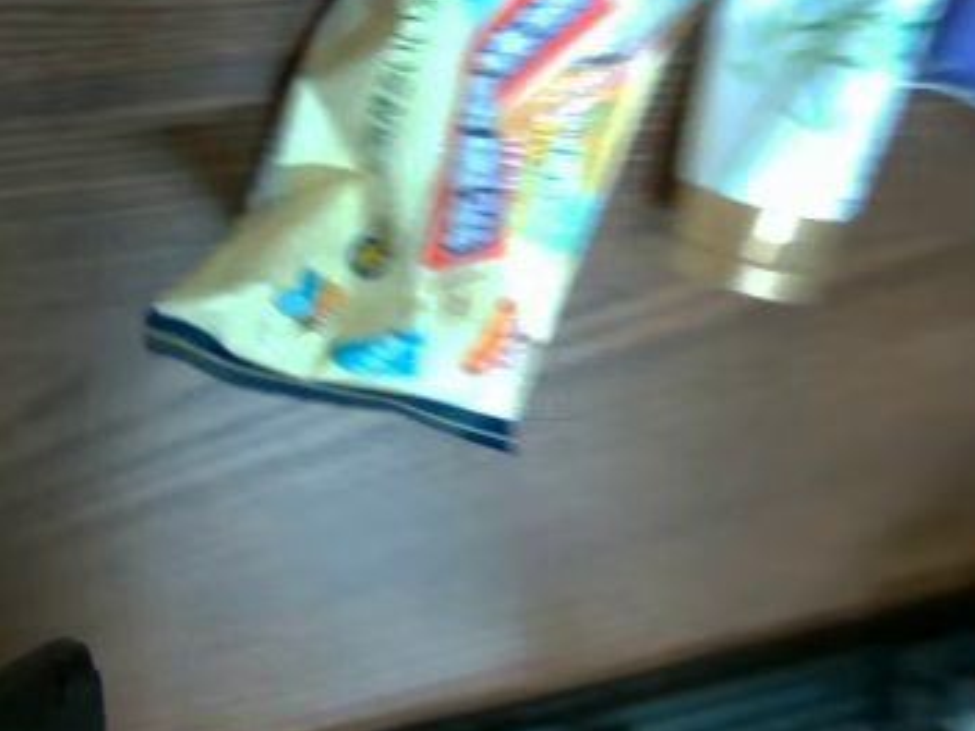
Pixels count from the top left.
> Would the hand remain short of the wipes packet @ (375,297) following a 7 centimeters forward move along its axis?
Yes
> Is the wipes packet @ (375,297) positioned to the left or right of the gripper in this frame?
Left
